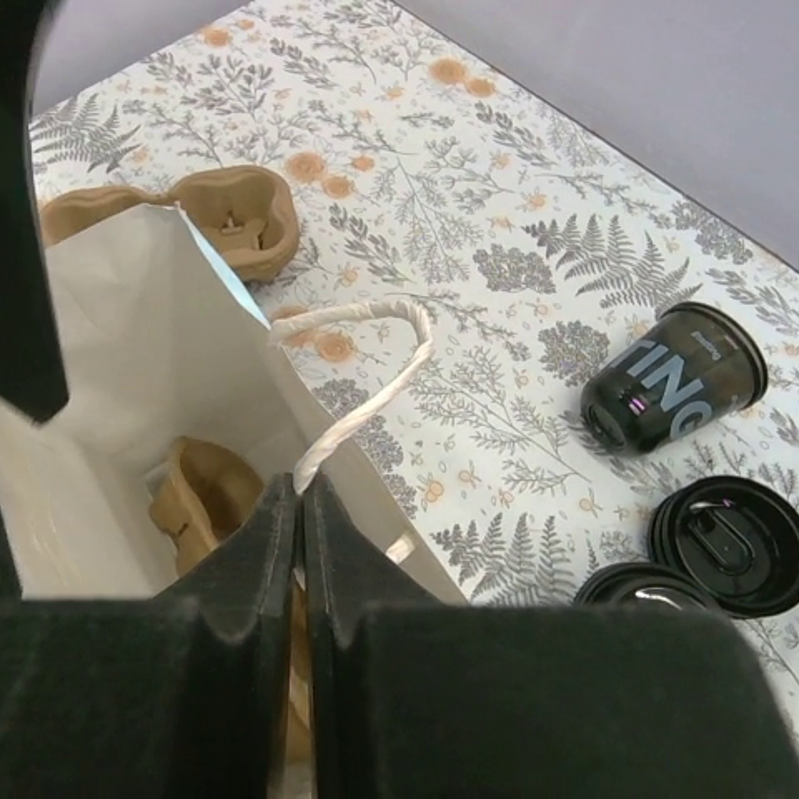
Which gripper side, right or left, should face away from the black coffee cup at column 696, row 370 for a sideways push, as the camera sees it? left
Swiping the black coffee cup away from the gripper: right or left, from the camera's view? right
